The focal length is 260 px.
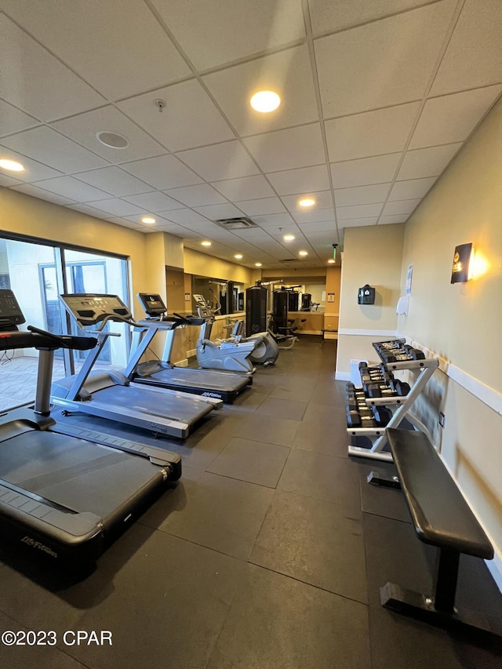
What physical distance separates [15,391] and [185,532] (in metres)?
3.87

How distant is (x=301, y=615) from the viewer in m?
1.23

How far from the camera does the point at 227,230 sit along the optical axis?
4902 millimetres

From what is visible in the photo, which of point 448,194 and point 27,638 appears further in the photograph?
point 448,194

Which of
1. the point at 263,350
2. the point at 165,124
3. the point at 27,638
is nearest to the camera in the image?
the point at 27,638

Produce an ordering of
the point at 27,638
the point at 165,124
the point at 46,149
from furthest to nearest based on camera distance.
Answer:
the point at 46,149, the point at 165,124, the point at 27,638

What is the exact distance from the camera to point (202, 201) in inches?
137

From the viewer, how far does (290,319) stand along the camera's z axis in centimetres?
1094

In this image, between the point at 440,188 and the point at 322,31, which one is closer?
the point at 322,31

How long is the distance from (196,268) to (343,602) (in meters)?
6.79

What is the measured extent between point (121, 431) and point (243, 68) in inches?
126

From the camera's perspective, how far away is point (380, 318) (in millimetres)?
4496

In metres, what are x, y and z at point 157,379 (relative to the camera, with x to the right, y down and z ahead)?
(-1.52, 0.73, 4.28)

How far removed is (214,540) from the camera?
5.26 ft

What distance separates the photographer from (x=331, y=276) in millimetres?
9586

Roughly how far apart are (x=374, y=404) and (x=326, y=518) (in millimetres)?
1182

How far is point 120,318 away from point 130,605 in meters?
2.60

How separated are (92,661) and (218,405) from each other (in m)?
2.27

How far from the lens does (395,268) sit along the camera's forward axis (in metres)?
4.34

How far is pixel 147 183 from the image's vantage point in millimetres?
2936

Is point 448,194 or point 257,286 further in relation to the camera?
point 257,286

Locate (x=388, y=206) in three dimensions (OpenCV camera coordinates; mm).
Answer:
(1867, -1734, 3570)

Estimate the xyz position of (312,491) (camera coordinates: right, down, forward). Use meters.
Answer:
(0.48, 1.21, 2.03)
